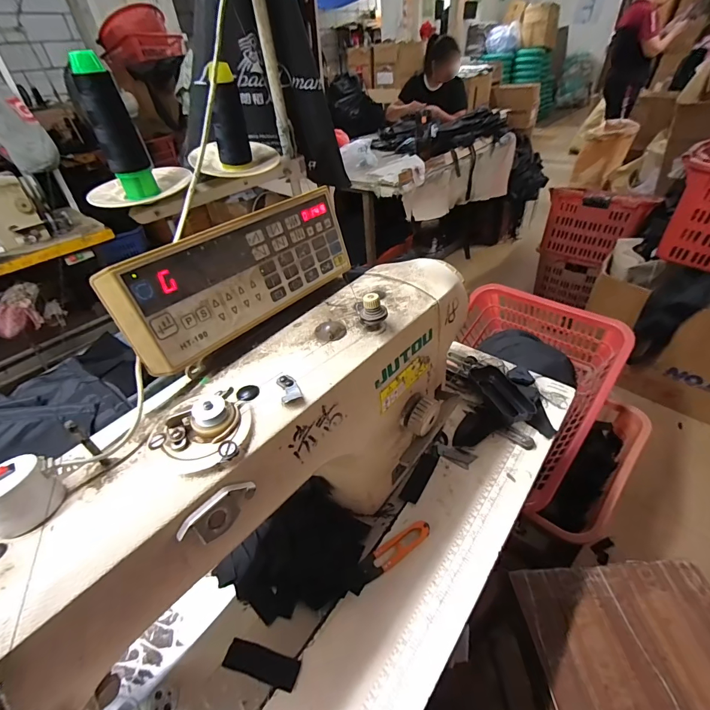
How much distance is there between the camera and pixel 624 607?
56.0 cm

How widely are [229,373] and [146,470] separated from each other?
3.66 inches

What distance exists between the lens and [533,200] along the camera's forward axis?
243.2cm

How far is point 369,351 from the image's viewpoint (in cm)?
31.3

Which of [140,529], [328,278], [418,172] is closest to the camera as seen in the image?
[140,529]

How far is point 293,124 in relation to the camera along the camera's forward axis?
0.556 meters

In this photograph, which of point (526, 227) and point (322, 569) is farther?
point (526, 227)

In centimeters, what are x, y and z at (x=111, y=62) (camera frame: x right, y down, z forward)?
(-138.0, -165.8, 207.2)

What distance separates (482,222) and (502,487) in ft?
7.485

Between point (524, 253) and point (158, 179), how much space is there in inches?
89.61

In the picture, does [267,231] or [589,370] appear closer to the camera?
[267,231]

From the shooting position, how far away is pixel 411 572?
0.388m

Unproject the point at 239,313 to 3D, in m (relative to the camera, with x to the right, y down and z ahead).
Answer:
(-0.099, -0.036, 0.313)

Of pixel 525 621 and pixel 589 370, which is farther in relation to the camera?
pixel 589 370

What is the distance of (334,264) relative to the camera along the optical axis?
0.383 m

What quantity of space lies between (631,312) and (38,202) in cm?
205.2

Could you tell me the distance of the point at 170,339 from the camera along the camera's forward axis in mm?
277

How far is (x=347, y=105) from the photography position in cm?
215.8

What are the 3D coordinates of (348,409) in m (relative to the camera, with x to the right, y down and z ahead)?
(-0.006, 0.045, 0.306)

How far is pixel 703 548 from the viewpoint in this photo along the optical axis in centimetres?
102.0

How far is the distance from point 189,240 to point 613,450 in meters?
0.989

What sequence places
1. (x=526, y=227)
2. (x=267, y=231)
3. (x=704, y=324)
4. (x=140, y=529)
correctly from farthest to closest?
(x=526, y=227)
(x=704, y=324)
(x=267, y=231)
(x=140, y=529)

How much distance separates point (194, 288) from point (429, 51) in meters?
2.432
